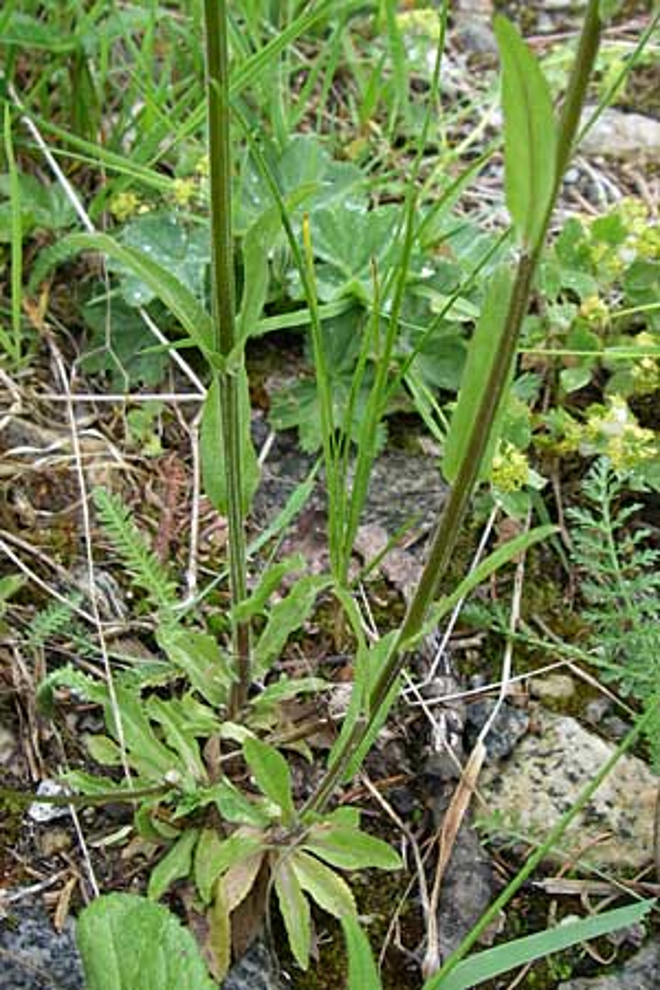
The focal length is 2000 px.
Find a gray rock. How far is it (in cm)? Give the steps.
Position in the image: (465, 889)
Opposite edges: (445, 958), (471, 826)
Size in the image = √((471 − 445)² + (958 − 826)²) = 135 px
Physical size ≈ 4.5 cm
Distance from the camera = focal length × physical size / size in the image = 2000 × 4.5 / 135 = 66.7 cm
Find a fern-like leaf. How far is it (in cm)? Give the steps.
Position in the image: (135, 551)
Opposite edges: (95, 489), (172, 610)
Size in the image = √((172 − 95)² + (610 − 489)²) = 143 px
Physical size ≈ 5.0 cm
Distance from the camera = focal length × physical size / size in the image = 2000 × 5.0 / 143 = 69.9 cm
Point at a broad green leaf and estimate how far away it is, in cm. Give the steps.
Position in the image: (526, 135)
Opposite edges: (504, 18), (535, 247)
Size in the image = √((535 − 504)² + (247 − 18)²) = 231 px
Physical size ≈ 5.4 cm
Distance from the camera = focal length × physical size / size in the image = 2000 × 5.4 / 231 = 46.8 cm
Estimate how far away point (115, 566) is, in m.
0.732
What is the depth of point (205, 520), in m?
0.757
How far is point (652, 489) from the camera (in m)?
0.761
